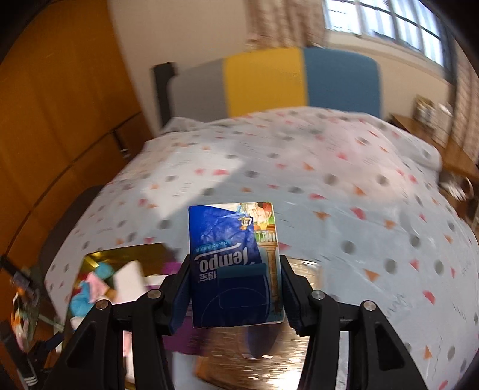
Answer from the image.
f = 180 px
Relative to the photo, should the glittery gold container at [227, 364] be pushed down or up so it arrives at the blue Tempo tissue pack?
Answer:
Up.
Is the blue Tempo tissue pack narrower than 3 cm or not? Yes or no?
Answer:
No.
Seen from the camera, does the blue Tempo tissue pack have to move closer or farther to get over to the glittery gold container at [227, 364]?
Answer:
Farther.
